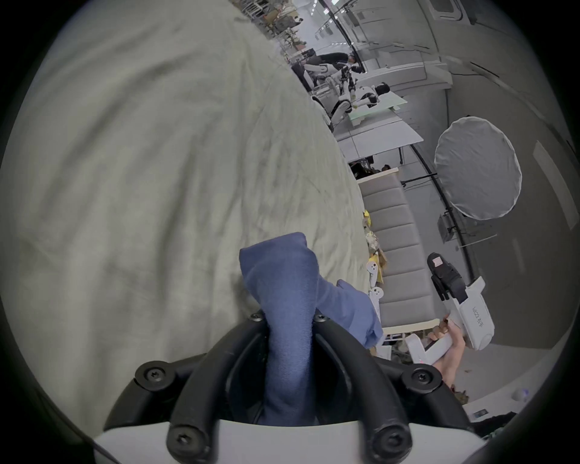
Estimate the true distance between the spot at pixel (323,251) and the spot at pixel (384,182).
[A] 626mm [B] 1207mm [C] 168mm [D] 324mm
[B]
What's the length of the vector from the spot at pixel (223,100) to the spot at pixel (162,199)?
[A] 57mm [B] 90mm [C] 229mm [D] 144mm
[D]
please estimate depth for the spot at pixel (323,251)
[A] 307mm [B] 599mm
[A]
